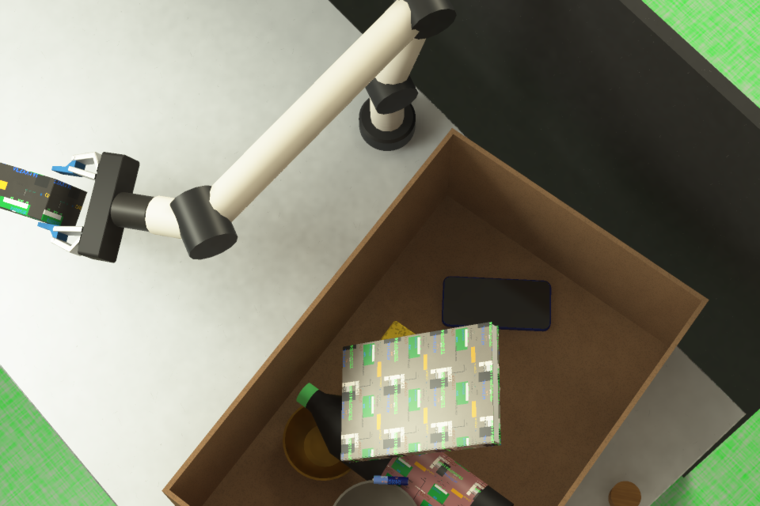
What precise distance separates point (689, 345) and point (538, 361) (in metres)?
0.435

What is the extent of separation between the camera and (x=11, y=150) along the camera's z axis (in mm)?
2072

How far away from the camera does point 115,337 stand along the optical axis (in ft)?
6.476

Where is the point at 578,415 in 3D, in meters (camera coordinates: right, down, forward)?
(0.275, 0.226, 1.928)

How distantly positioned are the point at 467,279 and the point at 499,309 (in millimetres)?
63

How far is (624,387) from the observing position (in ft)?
6.368

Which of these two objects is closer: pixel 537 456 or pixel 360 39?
pixel 360 39

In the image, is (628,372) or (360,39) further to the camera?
(628,372)

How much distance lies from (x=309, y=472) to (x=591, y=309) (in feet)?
1.520

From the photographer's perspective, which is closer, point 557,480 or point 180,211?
point 180,211

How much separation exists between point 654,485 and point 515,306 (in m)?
0.312

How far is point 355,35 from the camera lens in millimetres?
2132

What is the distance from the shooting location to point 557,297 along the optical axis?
1.986 metres

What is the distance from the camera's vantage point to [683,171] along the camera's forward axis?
1866 millimetres

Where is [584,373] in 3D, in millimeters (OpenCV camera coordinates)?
(287, 169, 1948)

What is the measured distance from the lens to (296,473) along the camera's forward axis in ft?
6.248

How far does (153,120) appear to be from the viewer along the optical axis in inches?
82.14
